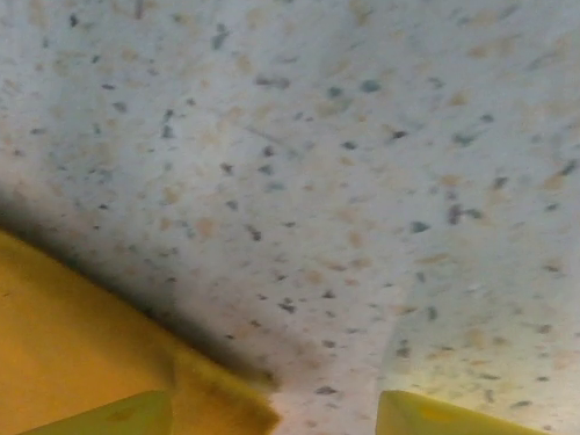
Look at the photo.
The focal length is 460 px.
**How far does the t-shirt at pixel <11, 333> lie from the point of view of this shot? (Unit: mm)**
Roughly 114 mm

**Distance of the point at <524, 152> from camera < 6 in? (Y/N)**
Y

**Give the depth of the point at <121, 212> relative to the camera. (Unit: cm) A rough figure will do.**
Roughly 9 cm

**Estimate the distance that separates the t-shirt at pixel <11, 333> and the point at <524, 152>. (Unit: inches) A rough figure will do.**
Roughly 5 in

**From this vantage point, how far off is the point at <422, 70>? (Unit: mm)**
Roughly 66 mm

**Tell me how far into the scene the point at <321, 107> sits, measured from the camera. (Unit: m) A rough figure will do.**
Roughly 0.07 m

